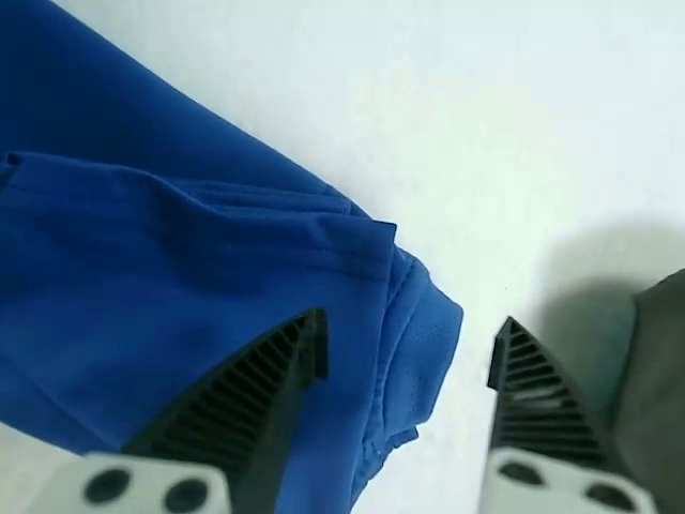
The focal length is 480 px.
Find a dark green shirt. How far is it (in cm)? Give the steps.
Position in the image: (658, 353)
Opposite edges: (648, 289), (648, 489)
Span in the image = 489 - 289 = 200 px
Real span: about 6.6 cm
Depth = focal length * real span / span in the image = 480 * 6.6 / 200 = 15.8 cm
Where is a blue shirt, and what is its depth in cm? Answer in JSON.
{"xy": [214, 268], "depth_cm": 14.1}
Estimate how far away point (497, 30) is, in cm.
18.7
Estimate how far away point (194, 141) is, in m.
0.154
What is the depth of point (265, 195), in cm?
15.2
